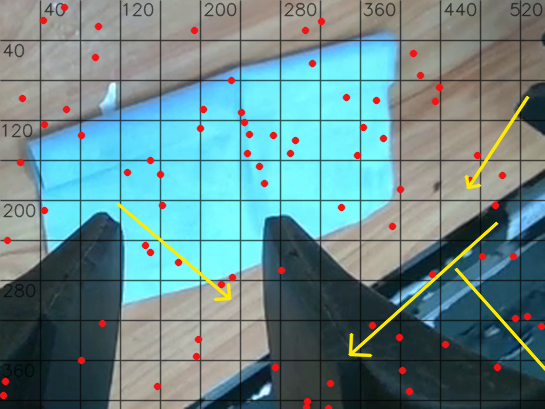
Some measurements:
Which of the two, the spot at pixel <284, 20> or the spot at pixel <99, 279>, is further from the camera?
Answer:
The spot at pixel <284, 20>
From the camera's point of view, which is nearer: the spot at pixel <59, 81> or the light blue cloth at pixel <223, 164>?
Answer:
The spot at pixel <59, 81>
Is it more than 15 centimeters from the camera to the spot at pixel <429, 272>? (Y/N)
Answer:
Y
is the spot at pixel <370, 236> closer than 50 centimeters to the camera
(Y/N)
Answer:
Y
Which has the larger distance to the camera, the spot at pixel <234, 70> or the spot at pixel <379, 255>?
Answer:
The spot at pixel <379, 255>
